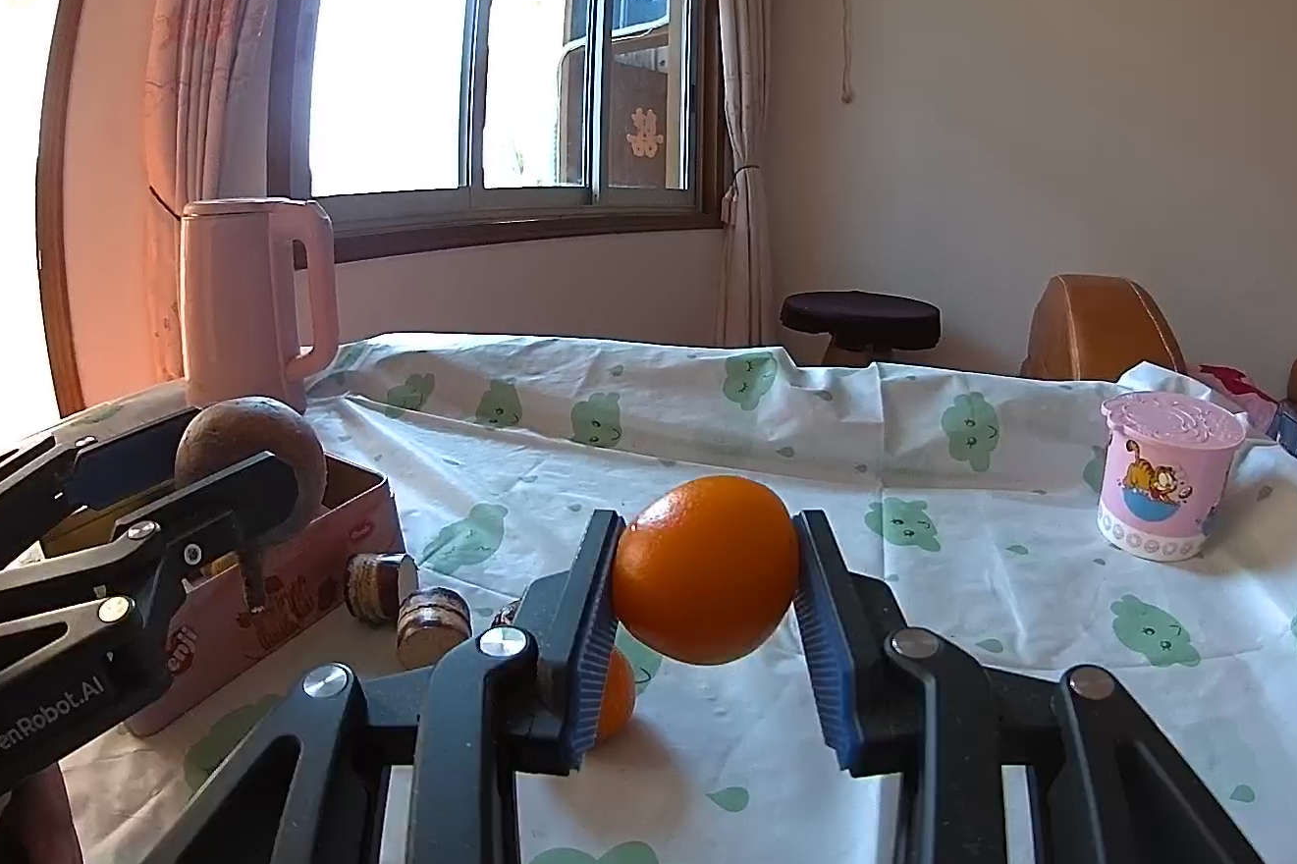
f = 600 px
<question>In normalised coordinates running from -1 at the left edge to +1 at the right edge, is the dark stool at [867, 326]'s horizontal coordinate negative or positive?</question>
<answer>Positive.</answer>
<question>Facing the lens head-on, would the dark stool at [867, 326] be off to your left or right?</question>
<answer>Left.</answer>
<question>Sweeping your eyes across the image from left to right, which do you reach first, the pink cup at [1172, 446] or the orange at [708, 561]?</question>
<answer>The orange.</answer>
